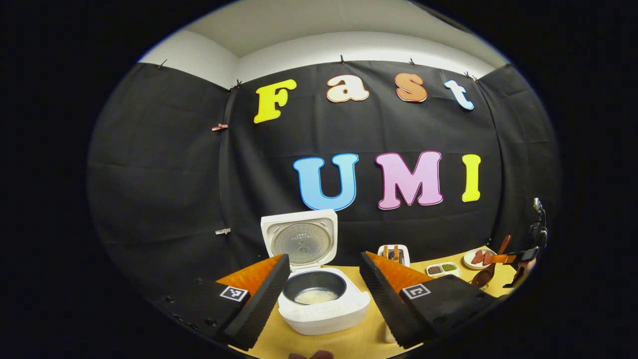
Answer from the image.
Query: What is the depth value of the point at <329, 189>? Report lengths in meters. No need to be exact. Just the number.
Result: 0.78
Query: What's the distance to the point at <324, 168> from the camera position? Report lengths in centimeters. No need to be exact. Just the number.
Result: 78
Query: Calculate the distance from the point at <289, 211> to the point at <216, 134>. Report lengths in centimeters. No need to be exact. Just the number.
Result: 73
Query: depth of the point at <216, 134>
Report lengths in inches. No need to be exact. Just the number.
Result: 33
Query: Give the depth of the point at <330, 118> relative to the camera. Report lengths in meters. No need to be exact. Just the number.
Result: 0.76
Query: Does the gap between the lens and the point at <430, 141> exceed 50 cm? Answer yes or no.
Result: Yes
